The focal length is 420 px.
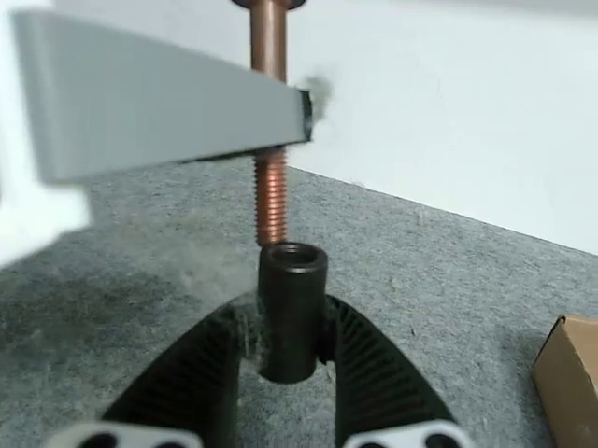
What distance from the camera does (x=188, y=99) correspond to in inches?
2.87

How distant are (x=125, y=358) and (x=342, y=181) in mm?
323

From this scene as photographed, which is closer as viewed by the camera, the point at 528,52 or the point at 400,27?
the point at 528,52

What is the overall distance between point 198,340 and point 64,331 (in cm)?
21.7

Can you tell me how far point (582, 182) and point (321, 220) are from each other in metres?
0.246

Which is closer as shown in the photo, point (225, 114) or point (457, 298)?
point (225, 114)

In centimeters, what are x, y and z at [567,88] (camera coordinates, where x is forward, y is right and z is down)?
(36.6, 22.4, -11.8)

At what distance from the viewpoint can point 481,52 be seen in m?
0.386

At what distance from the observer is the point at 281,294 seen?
10.7 centimetres

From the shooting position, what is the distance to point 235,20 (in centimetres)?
48.8

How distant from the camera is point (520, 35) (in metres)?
0.366

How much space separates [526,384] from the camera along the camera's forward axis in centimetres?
26.7

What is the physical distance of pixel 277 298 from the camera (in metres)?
0.108

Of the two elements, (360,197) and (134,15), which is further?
(134,15)

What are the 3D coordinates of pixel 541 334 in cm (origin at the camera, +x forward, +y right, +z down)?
(30.8, 16.9, 8.0)

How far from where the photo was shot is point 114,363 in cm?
25.3

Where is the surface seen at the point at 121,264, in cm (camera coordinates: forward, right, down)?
(33.5, -15.0, 3.2)

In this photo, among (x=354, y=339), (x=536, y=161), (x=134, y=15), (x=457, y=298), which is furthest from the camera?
(x=134, y=15)

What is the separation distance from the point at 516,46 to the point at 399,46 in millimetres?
106

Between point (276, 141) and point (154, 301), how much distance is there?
0.236m

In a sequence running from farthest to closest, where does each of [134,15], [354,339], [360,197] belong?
1. [134,15]
2. [360,197]
3. [354,339]

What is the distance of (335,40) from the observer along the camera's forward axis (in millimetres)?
445

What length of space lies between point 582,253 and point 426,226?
15.0cm
